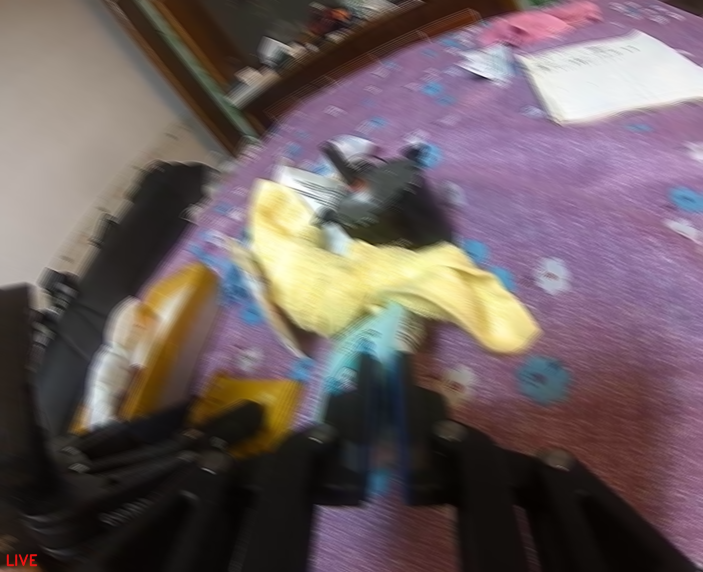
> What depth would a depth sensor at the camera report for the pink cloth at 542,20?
The z-distance from the camera to the pink cloth at 542,20 is 0.329 m.
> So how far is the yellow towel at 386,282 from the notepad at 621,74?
In the real scene, the yellow towel at 386,282 and the notepad at 621,74 are separated by 0.297 m, point to point.
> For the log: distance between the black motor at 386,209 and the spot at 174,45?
The segment joining the black motor at 386,209 and the spot at 174,45 has a length of 1.881 m.
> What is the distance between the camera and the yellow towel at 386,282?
The distance from the camera to the yellow towel at 386,282 is 0.160 m.
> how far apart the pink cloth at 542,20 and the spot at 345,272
In the real scene, the pink cloth at 542,20 and the spot at 345,272 are separated by 0.488 m, point to point.
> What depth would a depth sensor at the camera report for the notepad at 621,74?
In this image, the depth of the notepad at 621,74 is roughly 0.195 m.
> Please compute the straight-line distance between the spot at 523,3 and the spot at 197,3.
The actual distance between the spot at 523,3 and the spot at 197,3 is close to 1.460 m.
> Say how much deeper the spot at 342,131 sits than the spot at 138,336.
Depth-wise, the spot at 342,131 exceeds the spot at 138,336 by 0.066 m.
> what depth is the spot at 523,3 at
The distance from the camera to the spot at 523,3 is 0.781 m.
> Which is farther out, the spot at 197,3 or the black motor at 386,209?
For the spot at 197,3 versus the black motor at 386,209, the deeper object is the spot at 197,3.
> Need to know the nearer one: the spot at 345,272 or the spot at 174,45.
When the spot at 345,272 and the spot at 174,45 are compared by distance to the camera, the closer is the spot at 345,272.
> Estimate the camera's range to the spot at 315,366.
From where the picture was taken, the spot at 315,366 is about 0.196 m away.
